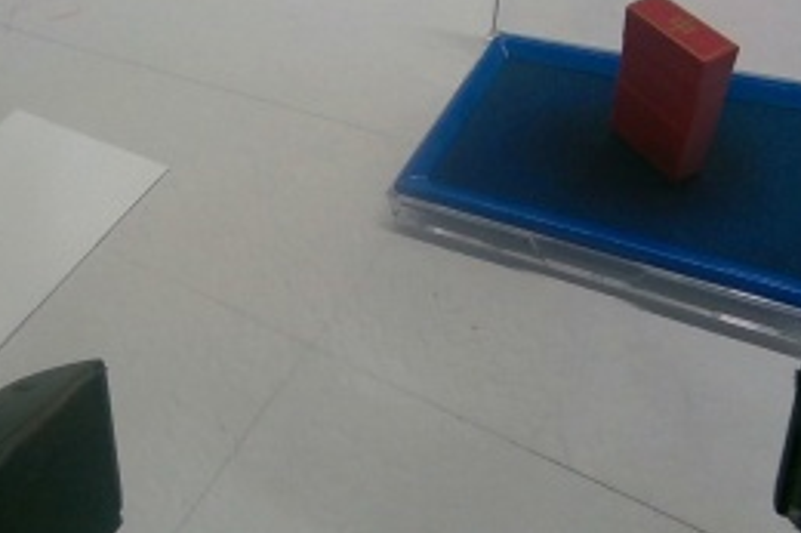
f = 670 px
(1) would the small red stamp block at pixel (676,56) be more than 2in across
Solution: No.
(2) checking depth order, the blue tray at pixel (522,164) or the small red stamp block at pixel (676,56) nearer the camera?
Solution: The small red stamp block.
